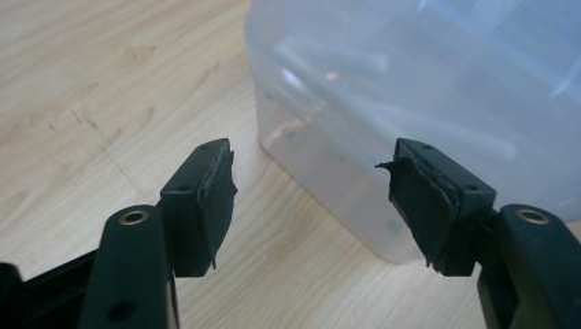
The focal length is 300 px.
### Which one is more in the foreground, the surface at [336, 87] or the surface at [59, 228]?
surface at [336, 87]

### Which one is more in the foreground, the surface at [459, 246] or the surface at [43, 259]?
surface at [459, 246]

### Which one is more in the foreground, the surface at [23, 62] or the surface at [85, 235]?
surface at [85, 235]

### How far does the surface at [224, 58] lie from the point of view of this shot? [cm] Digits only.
30.6

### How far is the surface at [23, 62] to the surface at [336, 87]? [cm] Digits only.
31.5

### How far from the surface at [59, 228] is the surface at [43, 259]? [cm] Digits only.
2.3

